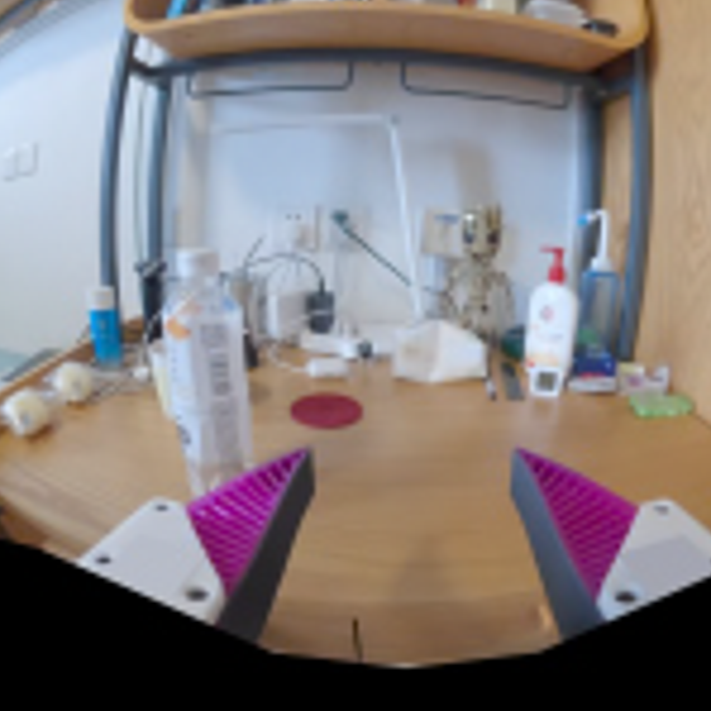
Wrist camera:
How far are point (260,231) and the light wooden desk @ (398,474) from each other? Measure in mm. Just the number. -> 553
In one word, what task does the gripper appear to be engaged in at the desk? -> Manipulation.
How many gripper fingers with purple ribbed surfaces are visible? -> Two fingers.
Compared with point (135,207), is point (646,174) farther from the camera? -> No.
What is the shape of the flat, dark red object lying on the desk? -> It is round, like a disc.
